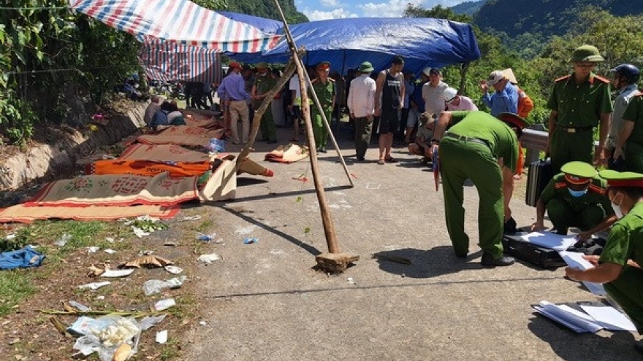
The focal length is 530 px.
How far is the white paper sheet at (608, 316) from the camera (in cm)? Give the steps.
Opposite edges: (583, 304), (631, 331)
Actual span ≈ 38.8 cm
Span in pixels = √((631 - 583)² + (331 - 304)²) = 55 px
Distance from the camera = focal length × actual span / span in pixels = 530 × 38.8 / 55 = 373.9 cm
